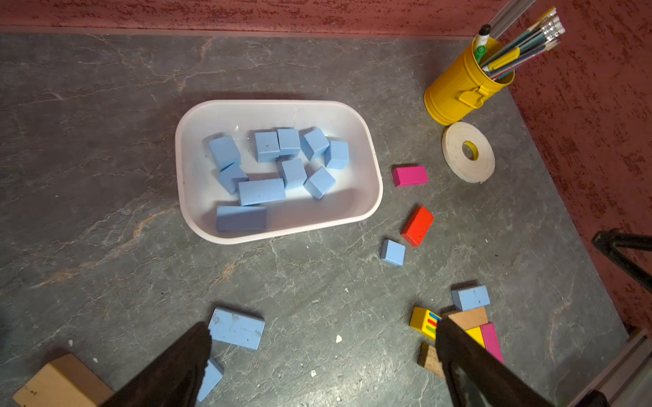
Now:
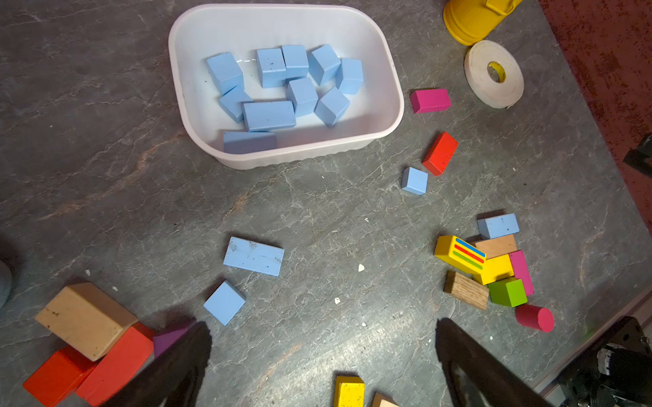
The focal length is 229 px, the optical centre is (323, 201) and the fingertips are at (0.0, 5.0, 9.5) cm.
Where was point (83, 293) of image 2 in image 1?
[64, 369]
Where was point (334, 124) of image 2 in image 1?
[321, 198]
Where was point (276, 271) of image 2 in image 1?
[256, 344]
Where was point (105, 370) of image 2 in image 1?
out of view
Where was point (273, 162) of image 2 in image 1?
[260, 239]
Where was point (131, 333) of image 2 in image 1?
out of view
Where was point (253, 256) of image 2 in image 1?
[235, 328]
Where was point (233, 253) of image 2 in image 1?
[215, 325]
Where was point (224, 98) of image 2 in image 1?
[221, 174]
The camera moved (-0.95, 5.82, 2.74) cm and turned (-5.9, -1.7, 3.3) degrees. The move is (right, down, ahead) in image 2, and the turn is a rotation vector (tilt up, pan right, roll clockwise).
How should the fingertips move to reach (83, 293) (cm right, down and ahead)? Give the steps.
Same point in image 1: (64, 369)
Lens distortion: small, but non-square pixels can throw off triangulation
Estimated depth ≈ 20.3 cm
Right of the camera ≈ -21.3 cm
Down from the camera ≈ 7.6 cm
From the fingertips = (right, down, depth) - fingertips = (-21.3, 7.6, 20.3) - (0.0, 5.0, 9.5) = (-21.3, 2.6, 10.8) cm
Between the fingers? no
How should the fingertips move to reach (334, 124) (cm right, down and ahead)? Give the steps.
Same point in image 1: (321, 198)
Lens distortion: small, but non-square pixels can throw off triangulation
Estimated depth ≈ 31.2 cm
Right of the camera ≈ 1.5 cm
Down from the camera ≈ -9.9 cm
From the fingertips = (right, down, depth) - fingertips = (1.5, -9.9, 31.2) - (0.0, 5.0, 9.5) = (1.5, -14.9, 21.7) cm
Between the fingers? no
